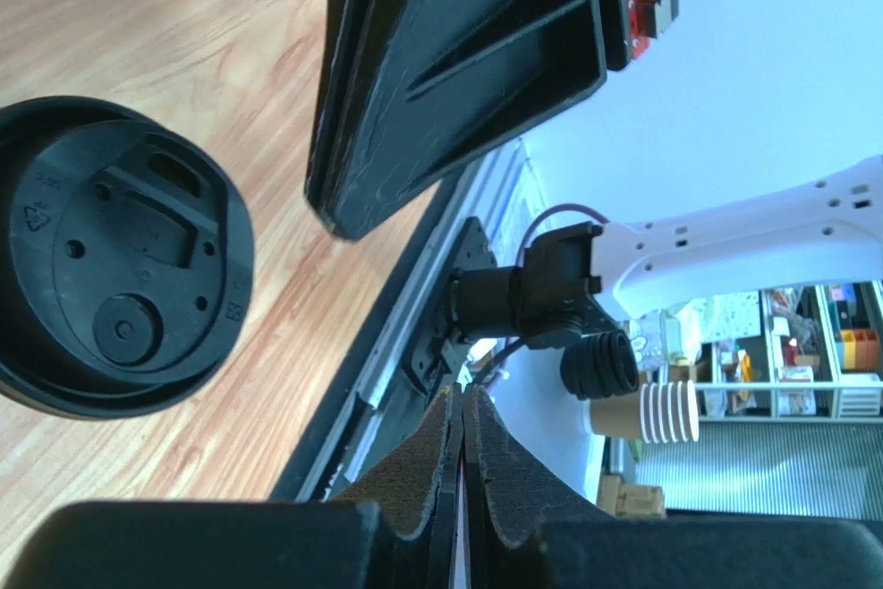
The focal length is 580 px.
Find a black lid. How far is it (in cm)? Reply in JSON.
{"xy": [81, 240], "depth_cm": 14.3}
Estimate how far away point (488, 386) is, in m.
0.58
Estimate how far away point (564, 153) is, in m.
0.76
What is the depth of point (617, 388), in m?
0.80
